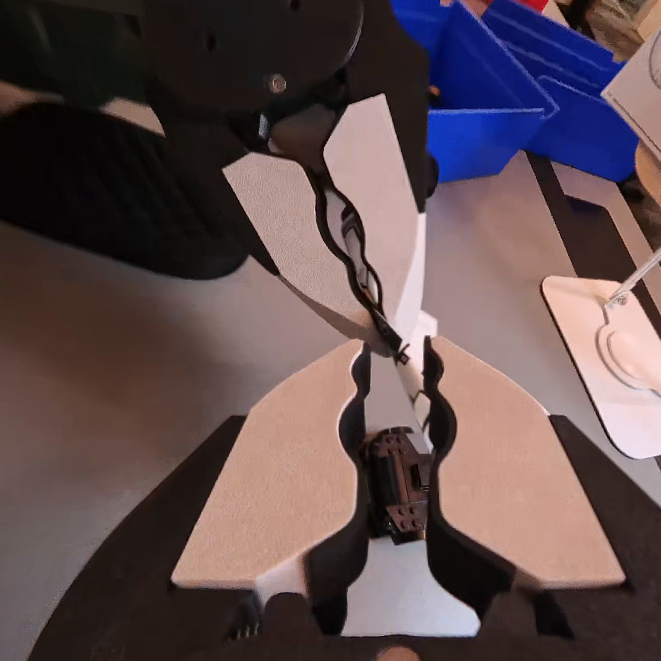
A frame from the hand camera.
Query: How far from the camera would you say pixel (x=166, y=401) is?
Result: Pixel (x=166, y=401) is at a depth of 11.5 in.
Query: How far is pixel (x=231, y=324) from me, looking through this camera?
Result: The image puts pixel (x=231, y=324) at a depth of 13.3 in.
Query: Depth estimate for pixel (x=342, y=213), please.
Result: In camera coordinates, pixel (x=342, y=213) has a depth of 16.2 in.
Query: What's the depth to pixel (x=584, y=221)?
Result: Relative to the camera, pixel (x=584, y=221) sits at a depth of 23.2 in.
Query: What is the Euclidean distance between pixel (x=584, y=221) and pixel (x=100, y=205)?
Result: A string stretched from pixel (x=584, y=221) to pixel (x=100, y=205) would measure 23.0 in.
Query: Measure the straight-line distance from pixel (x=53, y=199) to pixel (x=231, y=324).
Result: The direct distance between pixel (x=53, y=199) and pixel (x=231, y=324) works out to 5.4 in.
